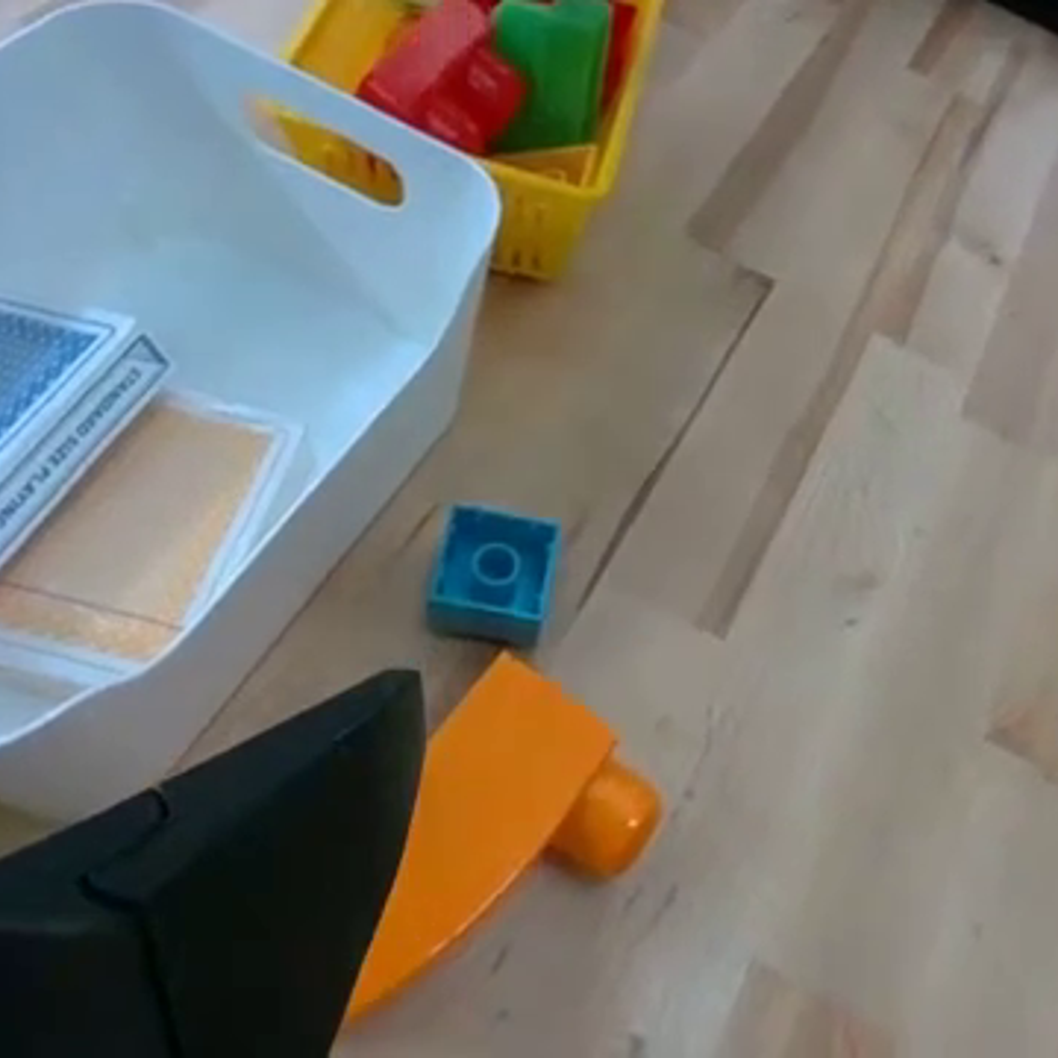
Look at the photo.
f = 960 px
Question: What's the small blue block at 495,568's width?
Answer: 3.2 centimetres

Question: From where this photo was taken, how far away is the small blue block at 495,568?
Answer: 27.5 centimetres

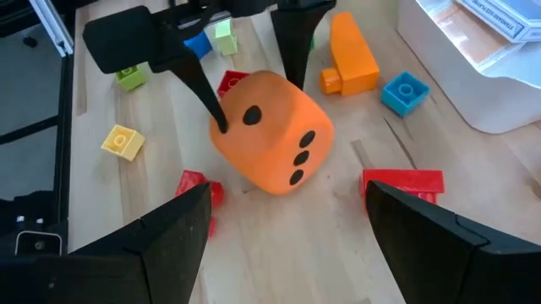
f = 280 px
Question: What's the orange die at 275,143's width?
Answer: 10.1 centimetres

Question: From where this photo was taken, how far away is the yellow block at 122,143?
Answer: 30.9 centimetres

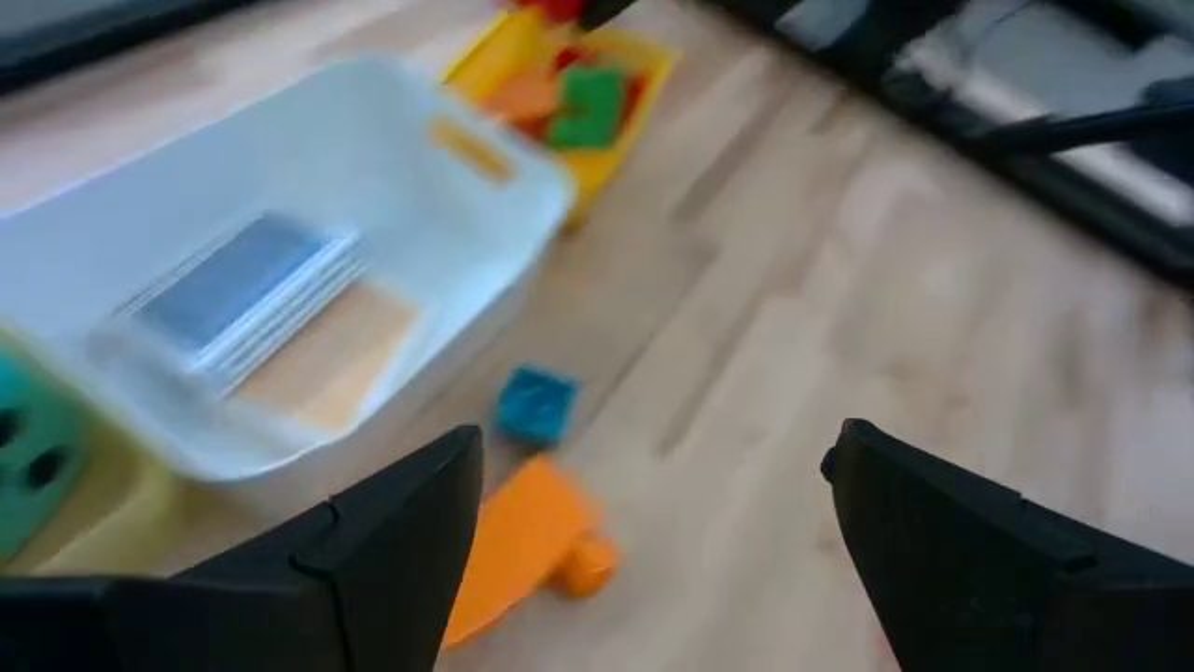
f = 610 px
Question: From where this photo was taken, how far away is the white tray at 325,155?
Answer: 31.9 centimetres

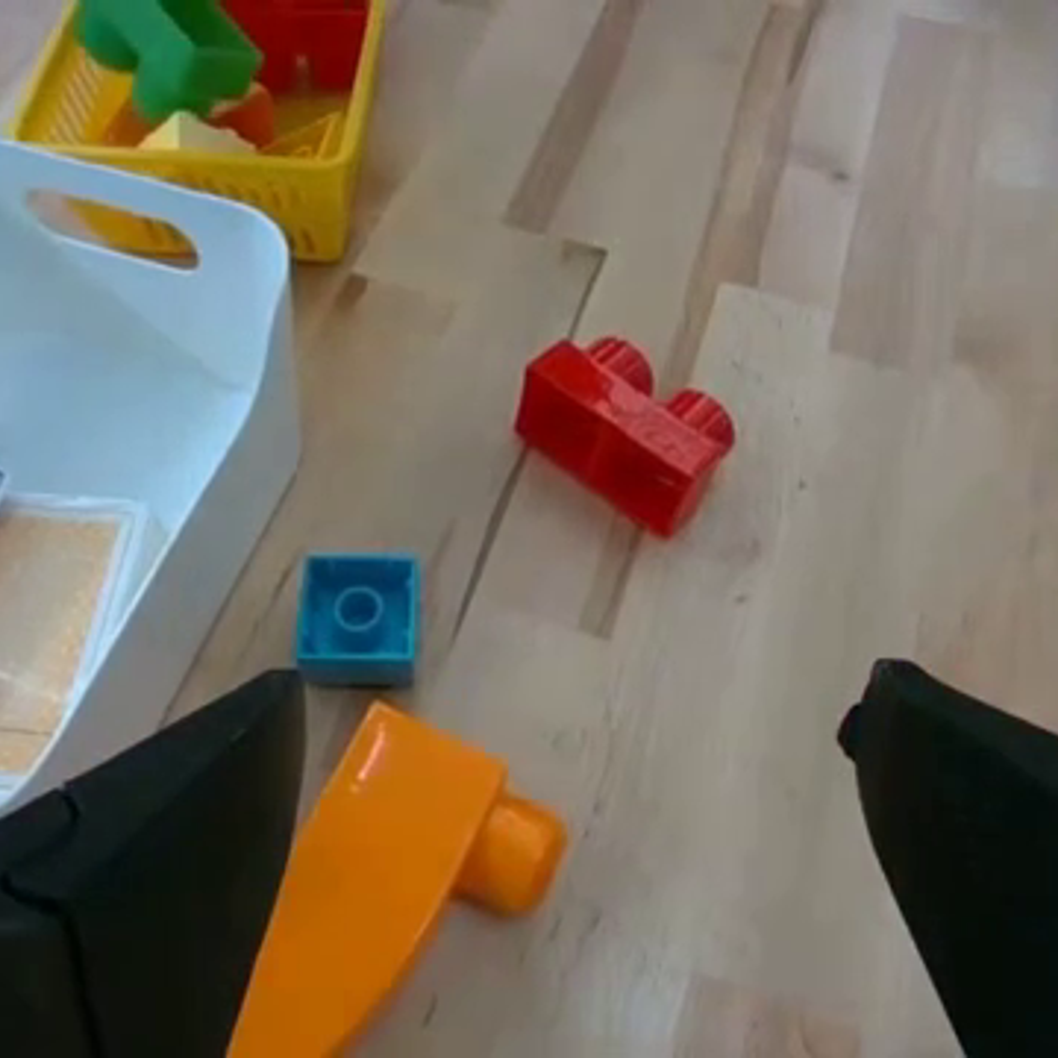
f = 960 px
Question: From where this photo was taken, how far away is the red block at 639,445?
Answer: 28.1 centimetres

